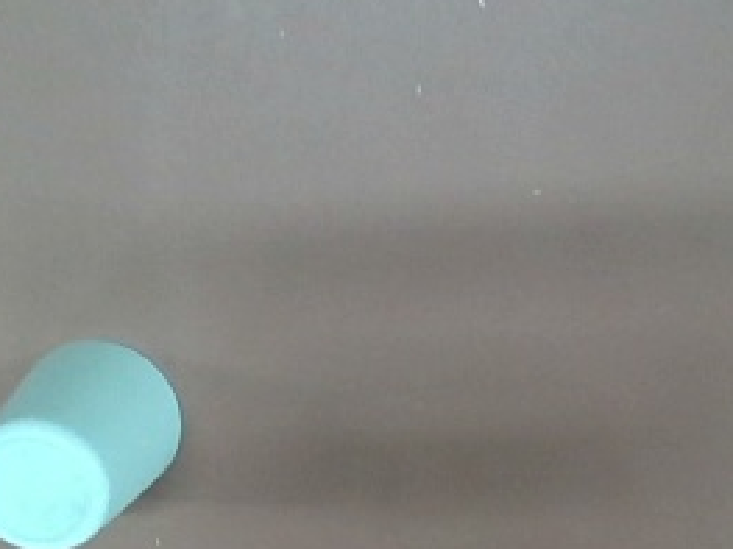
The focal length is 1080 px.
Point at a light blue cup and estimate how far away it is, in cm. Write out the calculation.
Position in the image: (85, 433)
Endpoints: (17, 392), (129, 504)
Size in pixels = √((129 − 17)² + (504 − 392)²) = 158 px
Physical size ≈ 6.4 cm
Distance from the camera = focal length × physical size / size in pixels = 1080 × 6.4 / 158 = 43.7 cm
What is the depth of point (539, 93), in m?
0.441
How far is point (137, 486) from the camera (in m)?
0.453
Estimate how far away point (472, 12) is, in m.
0.431
